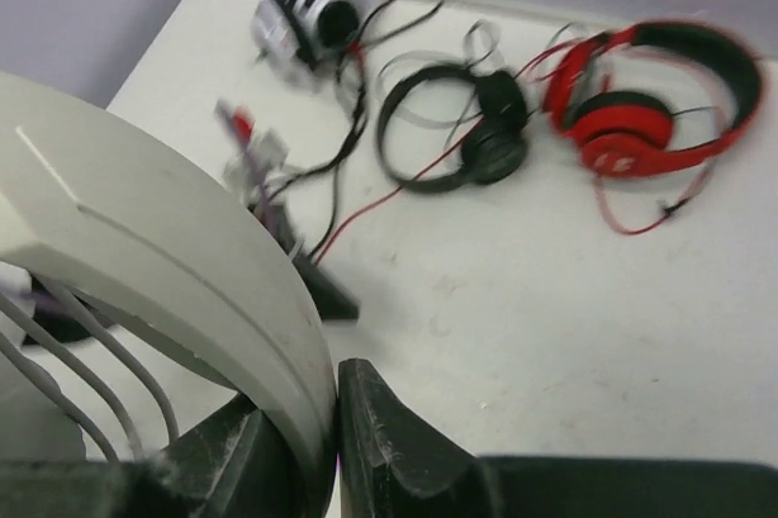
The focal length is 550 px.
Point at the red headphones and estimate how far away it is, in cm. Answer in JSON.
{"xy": [617, 123], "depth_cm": 49.4}
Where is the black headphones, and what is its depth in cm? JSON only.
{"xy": [494, 148], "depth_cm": 54.4}
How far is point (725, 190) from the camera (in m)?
0.52
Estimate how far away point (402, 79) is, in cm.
65.3
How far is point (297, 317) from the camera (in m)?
0.10
